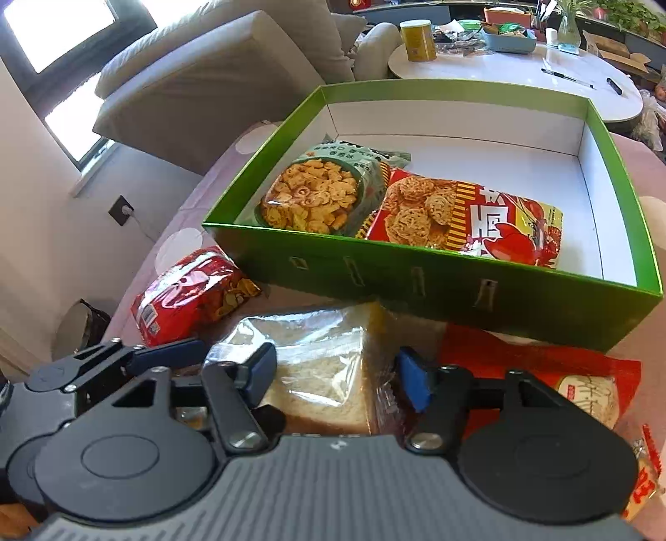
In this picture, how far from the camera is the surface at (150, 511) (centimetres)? 3 cm
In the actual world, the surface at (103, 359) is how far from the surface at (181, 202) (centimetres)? 119 cm
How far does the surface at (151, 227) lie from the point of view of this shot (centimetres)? 103 cm
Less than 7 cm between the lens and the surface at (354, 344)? No
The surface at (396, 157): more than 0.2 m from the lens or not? Yes
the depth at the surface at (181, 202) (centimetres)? 116 cm
